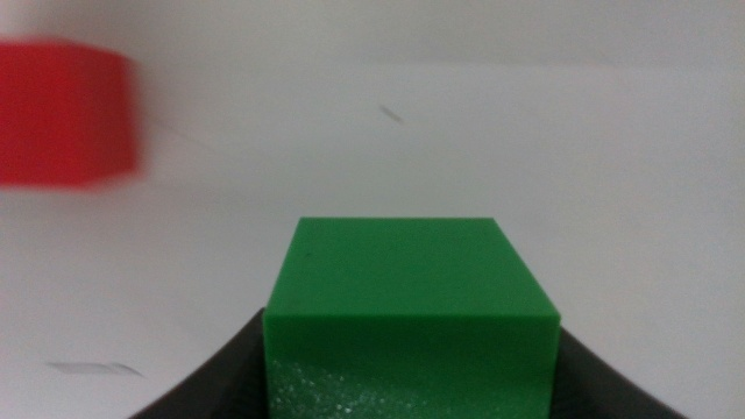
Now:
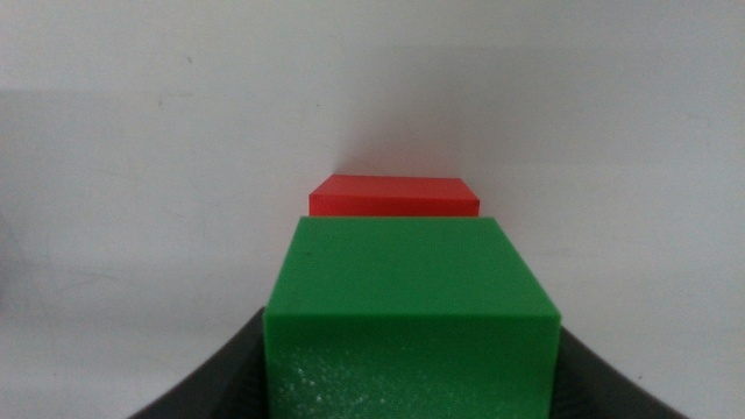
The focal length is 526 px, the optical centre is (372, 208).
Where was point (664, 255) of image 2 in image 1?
[347, 146]
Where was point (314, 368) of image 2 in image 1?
moved
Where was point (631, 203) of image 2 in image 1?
[316, 100]
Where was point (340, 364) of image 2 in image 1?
moved
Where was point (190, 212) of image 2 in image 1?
out of view
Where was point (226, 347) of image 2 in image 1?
on the gripper
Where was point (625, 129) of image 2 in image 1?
[306, 36]
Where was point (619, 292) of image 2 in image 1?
[314, 178]
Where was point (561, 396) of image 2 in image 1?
on the gripper
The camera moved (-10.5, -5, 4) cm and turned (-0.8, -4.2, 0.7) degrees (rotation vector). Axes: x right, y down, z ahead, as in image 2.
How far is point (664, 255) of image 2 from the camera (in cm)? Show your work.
In image 1: (347, 146)
Lens distortion: small
With the camera's turn undone = (347, 146) rotated by (0.8, 4.2, -0.7) degrees = (385, 139)
Parallax in x = 385 − 664 = -279 px
Pixels from centre = 385 − 372 = 13 px
Depth = (focal length × move right − pixels from centre × move ahead) ÷ parallax = (526 × (-10.5) − 13 × 4) ÷ (-279) = (-5523 − 52) ÷ (-279) = -5575 ÷ (-279) = 20.0 cm
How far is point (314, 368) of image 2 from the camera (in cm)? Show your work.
In image 1: it moved, so can't triangulate
Depth ≈ 9.6 cm
